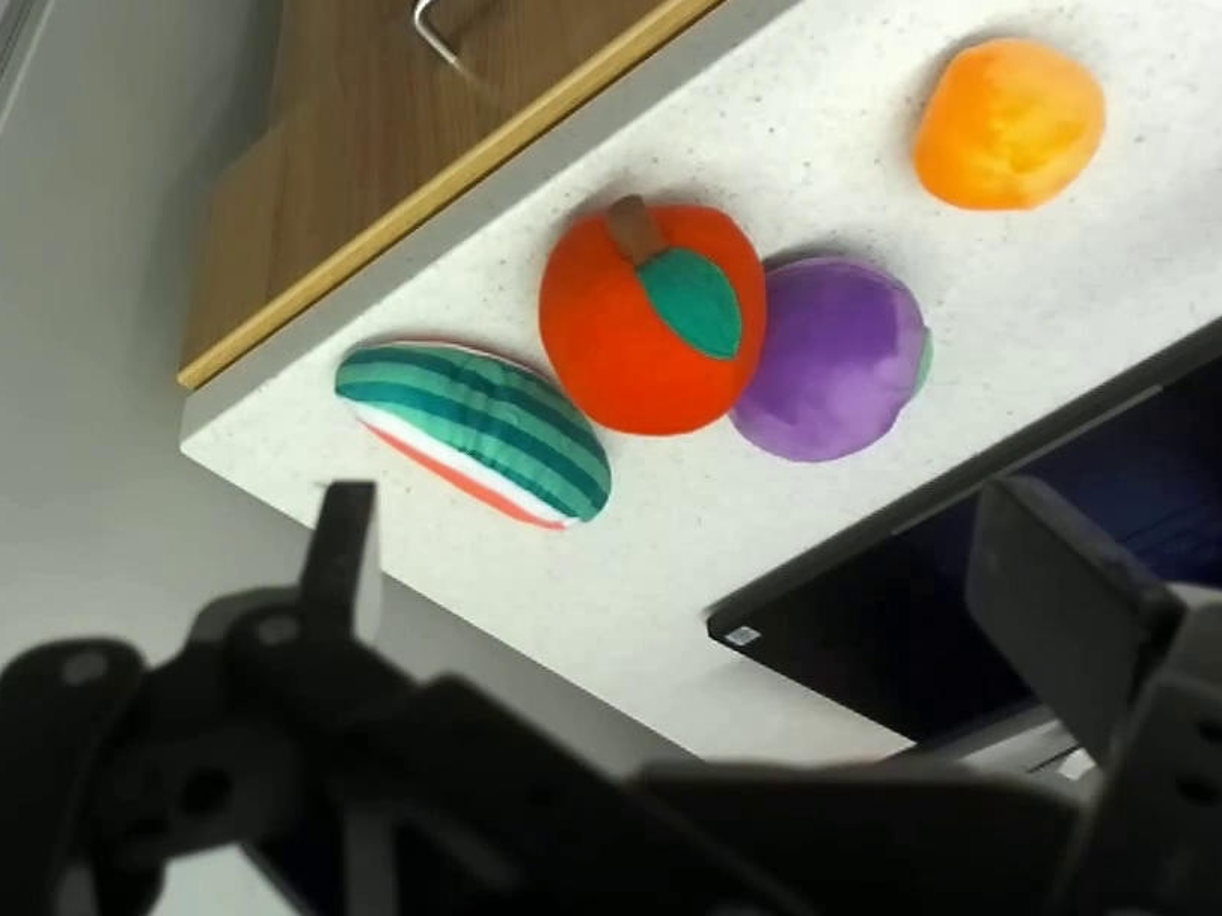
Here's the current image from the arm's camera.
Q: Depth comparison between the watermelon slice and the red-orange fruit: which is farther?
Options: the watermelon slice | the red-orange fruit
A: the watermelon slice
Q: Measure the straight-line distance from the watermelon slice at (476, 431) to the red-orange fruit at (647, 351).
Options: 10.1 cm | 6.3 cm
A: 10.1 cm
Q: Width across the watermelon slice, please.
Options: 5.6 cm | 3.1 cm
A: 5.6 cm
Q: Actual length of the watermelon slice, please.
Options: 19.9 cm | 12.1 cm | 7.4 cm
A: 12.1 cm
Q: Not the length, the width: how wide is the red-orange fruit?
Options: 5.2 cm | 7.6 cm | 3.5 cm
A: 7.6 cm
